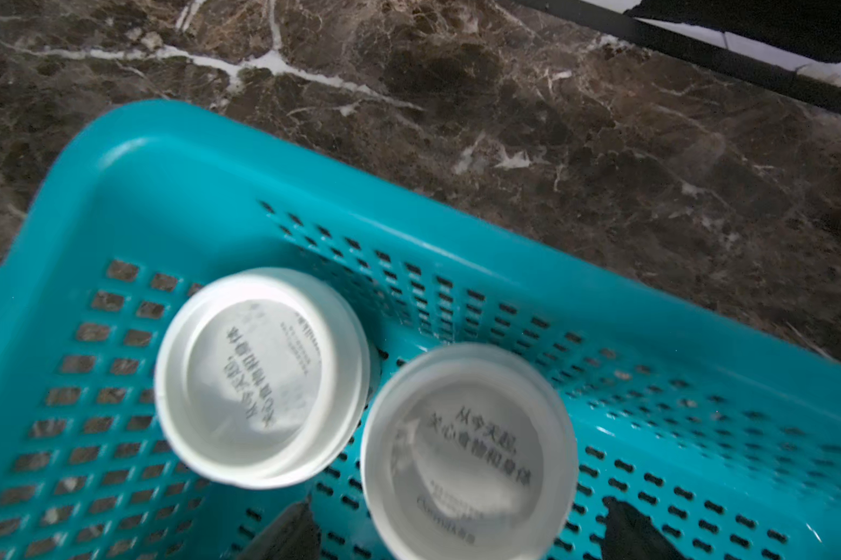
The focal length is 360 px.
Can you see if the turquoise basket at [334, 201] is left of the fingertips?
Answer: yes
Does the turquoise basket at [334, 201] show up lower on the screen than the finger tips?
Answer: No.
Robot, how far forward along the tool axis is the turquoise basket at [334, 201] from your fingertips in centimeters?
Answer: Still 4.0 cm.
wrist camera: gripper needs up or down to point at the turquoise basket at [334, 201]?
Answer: Up in the wrist-cam view.
